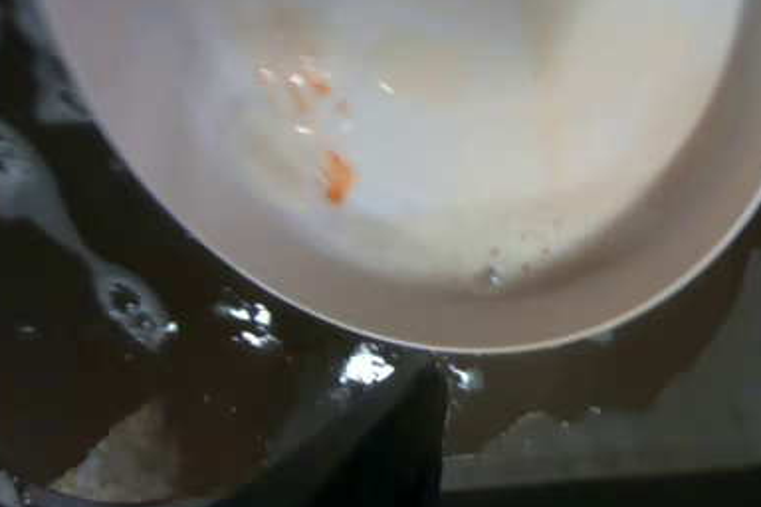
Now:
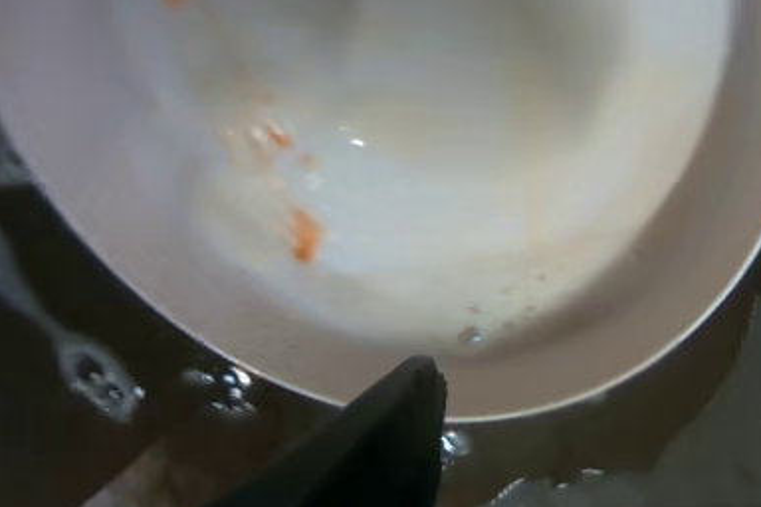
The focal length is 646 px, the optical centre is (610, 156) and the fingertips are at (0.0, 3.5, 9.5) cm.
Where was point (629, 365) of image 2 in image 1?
[632, 306]
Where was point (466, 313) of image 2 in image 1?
[486, 256]
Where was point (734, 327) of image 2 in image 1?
[731, 275]
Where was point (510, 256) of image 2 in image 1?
[527, 202]
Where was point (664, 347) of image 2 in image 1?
[665, 291]
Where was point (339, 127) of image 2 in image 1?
[370, 74]
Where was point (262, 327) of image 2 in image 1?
[295, 264]
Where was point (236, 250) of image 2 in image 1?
[273, 191]
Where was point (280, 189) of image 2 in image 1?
[315, 133]
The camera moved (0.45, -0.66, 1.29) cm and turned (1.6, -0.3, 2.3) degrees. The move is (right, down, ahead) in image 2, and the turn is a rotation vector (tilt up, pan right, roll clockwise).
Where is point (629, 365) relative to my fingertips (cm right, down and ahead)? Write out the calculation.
Same point in image 1: (632, 306)
Lens distortion: small
With the camera's turn undone = (632, 306) rotated by (-1.6, 0.3, -2.3) degrees = (642, 324)
Parallax in y = 324 - 365 = -41 px
Pixels from centre = 324 - 156 = 168 px
Depth = (focal length * move down - pixels from centre * move ahead) / parallax = (646 * (-0.66) - 168 * 1.29) / (-41) = (-426.36 - 216.72) / (-41) = -643.08 / (-41) = 15.7 cm
Right of the camera = (x - centre x) * depth / focal length = (629 - 610) * 15.7 / 646 = 0.5 cm
Down from the camera = (y - centre y) * depth / focal length = (365 - 156) * 15.7 / 646 = 5.1 cm
From the fingertips = (right, down, depth) - fingertips = (0.5, 5.1, 15.7) - (0.0, 3.5, 9.5) = (0.5, 1.6, 6.2) cm
Would the fingertips close on that exact spot? no
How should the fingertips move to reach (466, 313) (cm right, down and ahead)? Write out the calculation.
Same point in image 1: (486, 256)
Lens distortion: small
With the camera's turn undone = (486, 256) rotated by (-1.6, 0.3, -2.3) degrees = (493, 279)
Parallax in y = 279 - 313 = -34 px
Pixels from centre = 279 - 156 = 123 px
Depth = (focal length * move down - pixels from centre * move ahead) / parallax = (646 * (-0.66) - 123 * 1.29) / (-34) = (-426.36 - 158.67) / (-34) = -585.03 / (-34) = 17.2 cm
Right of the camera = (x - centre x) * depth / focal length = (466 - 610) * 17.2 / 646 = -3.8 cm
Down from the camera = (y - centre y) * depth / focal length = (313 - 156) * 17.2 / 646 = 4.2 cm
From the fingertips = (right, down, depth) - fingertips = (-3.8, 4.2, 17.2) - (0.0, 3.5, 9.5) = (-3.8, 0.7, 7.7) cm
Would the fingertips close on that exact spot? no
